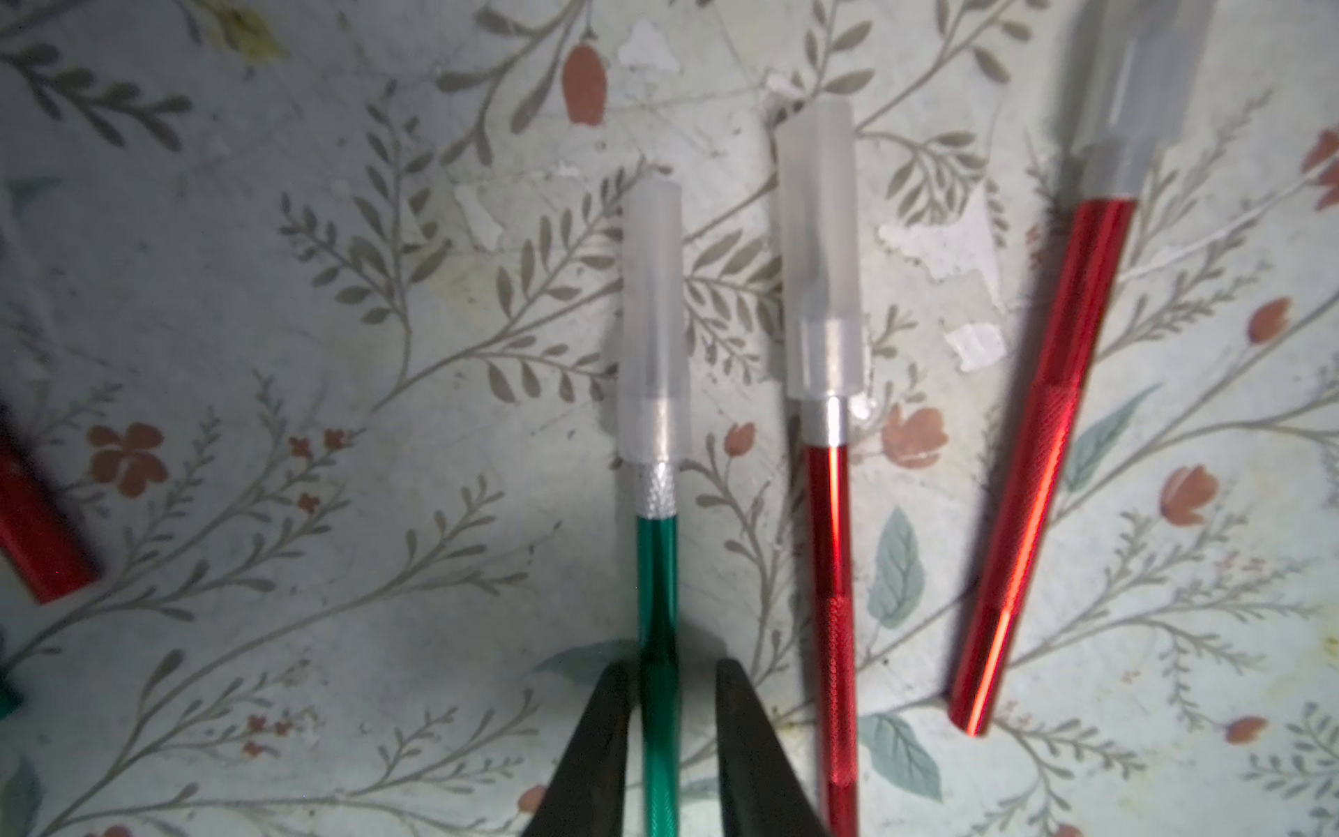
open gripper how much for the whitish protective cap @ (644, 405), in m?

About 0.010 meters

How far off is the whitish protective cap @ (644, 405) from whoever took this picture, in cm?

About 7.8 centimeters

